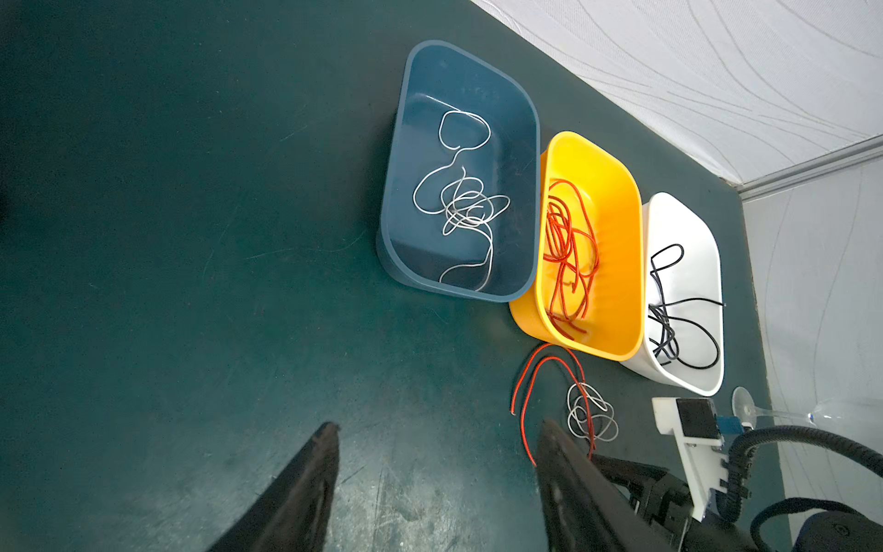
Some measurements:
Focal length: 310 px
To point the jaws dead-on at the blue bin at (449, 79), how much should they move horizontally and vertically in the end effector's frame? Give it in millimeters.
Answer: right: 13 mm and up: 108 mm
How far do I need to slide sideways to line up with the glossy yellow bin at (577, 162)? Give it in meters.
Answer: right: 0.19 m
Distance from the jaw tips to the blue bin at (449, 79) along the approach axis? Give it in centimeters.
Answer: approx. 34 cm
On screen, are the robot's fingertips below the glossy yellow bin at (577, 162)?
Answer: yes
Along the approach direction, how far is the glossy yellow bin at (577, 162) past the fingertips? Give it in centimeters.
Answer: approx. 36 cm
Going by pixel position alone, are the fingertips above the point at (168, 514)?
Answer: yes
